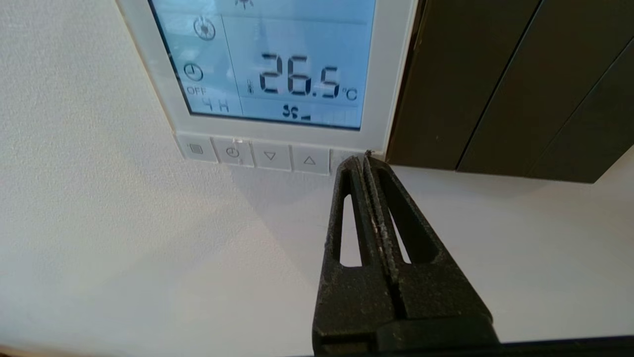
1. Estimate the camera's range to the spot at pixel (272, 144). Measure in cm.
12.5 cm
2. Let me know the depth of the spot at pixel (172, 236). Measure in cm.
22.1 cm
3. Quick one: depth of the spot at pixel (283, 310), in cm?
27.9 cm
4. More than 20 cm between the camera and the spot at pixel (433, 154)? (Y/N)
N
